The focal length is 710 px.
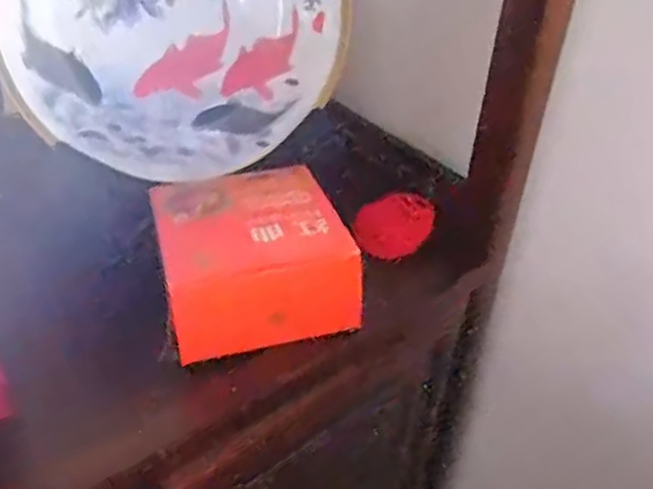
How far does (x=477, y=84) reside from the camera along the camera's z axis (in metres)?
0.494

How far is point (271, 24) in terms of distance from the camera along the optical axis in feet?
1.740

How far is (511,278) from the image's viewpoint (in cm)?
55.6

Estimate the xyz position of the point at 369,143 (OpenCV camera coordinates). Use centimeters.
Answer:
(3.4, -8.0, 56.3)

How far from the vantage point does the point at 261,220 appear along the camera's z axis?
475mm

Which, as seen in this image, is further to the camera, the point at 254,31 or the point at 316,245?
the point at 254,31

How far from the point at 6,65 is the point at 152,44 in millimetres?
101

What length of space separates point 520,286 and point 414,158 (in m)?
0.129

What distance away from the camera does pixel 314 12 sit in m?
0.536

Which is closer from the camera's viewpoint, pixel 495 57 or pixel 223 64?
pixel 495 57

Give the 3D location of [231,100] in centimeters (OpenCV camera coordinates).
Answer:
(-7.3, -11.1, 55.0)

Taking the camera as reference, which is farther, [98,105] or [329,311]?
[98,105]

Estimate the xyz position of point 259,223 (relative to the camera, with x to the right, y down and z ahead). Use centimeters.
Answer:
(-4.5, -1.4, 47.3)

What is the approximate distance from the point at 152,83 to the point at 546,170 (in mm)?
291

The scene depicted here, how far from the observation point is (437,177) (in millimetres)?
549

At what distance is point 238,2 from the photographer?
0.522 metres

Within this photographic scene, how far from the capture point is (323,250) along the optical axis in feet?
1.507

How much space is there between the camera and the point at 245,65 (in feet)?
1.782

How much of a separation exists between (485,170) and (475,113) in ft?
0.141

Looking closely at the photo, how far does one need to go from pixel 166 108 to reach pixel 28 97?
0.320 ft

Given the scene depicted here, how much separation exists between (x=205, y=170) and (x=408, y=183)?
159 mm
